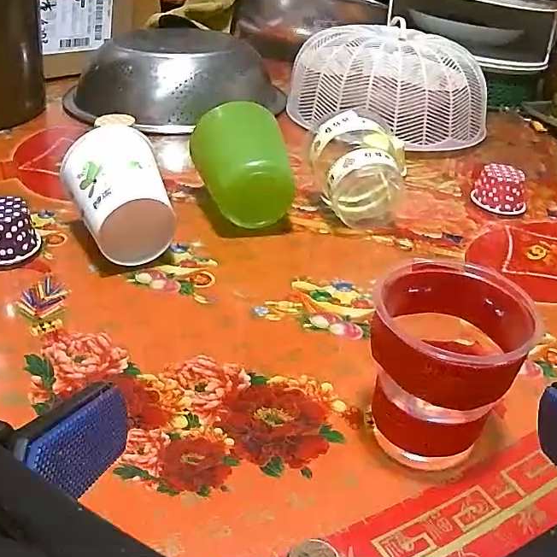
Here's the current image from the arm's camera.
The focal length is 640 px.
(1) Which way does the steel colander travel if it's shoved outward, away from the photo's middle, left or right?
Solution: Left
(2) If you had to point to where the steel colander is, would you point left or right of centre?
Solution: Left
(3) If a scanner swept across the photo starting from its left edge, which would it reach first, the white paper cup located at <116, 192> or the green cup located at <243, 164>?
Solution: The white paper cup
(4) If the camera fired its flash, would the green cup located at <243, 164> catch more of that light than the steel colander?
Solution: Yes
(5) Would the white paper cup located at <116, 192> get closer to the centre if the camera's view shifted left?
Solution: Yes
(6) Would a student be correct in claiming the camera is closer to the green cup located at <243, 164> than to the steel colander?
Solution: Yes
